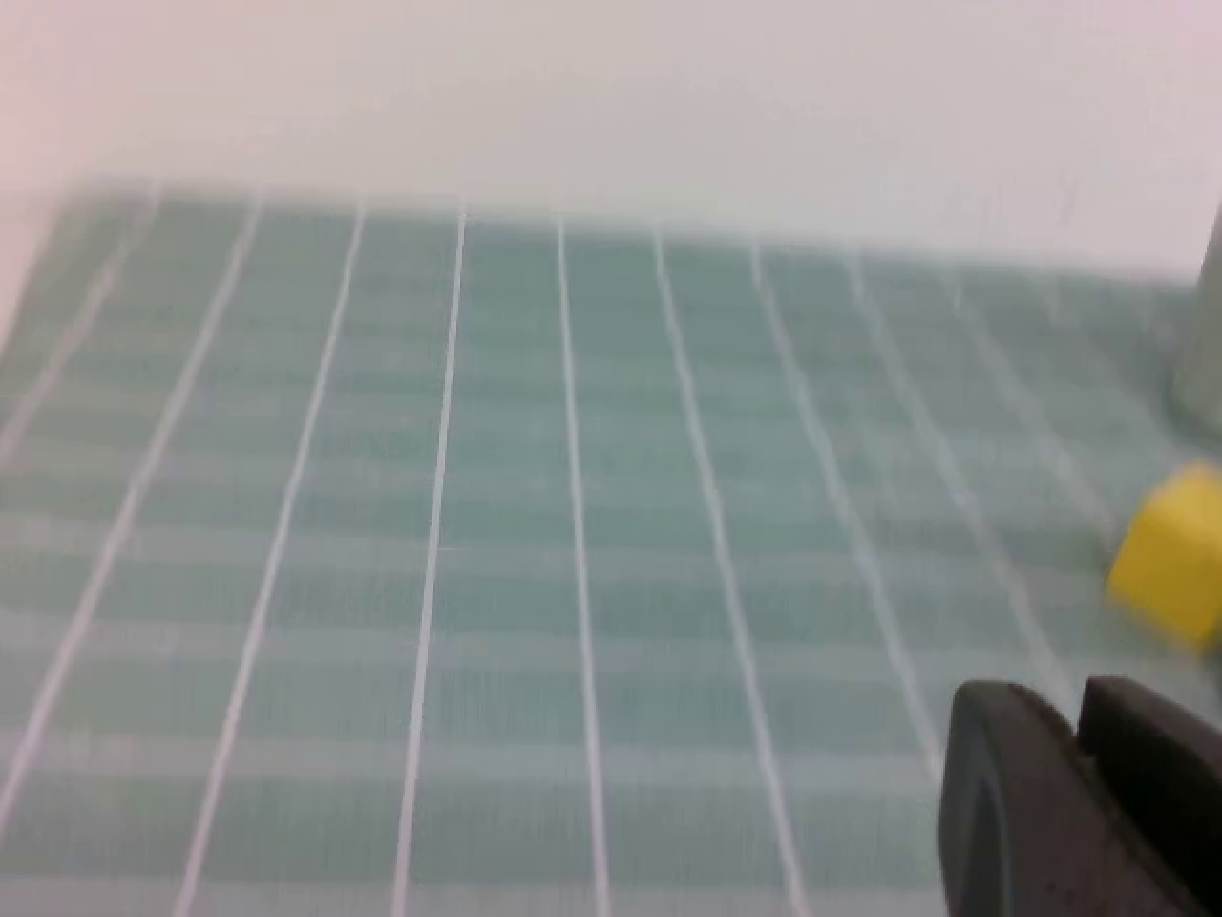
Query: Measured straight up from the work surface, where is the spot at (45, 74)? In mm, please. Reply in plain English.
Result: Measured up from the work surface, the spot at (45, 74) is at 52 mm.
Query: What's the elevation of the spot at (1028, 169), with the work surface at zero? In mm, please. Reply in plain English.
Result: Relative to the work surface, the height of the spot at (1028, 169) is 52 mm.
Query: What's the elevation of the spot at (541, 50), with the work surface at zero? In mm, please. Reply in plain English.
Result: Measured up from the work surface, the spot at (541, 50) is at 87 mm.
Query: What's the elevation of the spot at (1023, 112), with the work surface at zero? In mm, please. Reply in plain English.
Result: Measured up from the work surface, the spot at (1023, 112) is at 80 mm.
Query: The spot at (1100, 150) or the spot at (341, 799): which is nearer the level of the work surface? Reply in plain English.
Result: Of the spot at (1100, 150) and the spot at (341, 799), the spot at (341, 799) is lower.
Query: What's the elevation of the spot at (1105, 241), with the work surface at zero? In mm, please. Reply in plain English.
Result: Relative to the work surface, the height of the spot at (1105, 241) is 17 mm.
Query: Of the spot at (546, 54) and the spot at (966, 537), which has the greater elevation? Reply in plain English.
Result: Of the spot at (546, 54) and the spot at (966, 537), the spot at (546, 54) is higher.
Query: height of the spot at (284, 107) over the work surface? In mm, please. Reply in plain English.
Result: The spot at (284, 107) is 47 mm above the work surface.
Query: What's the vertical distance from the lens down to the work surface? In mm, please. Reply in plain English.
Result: The lens's height over the work surface is 247 mm.
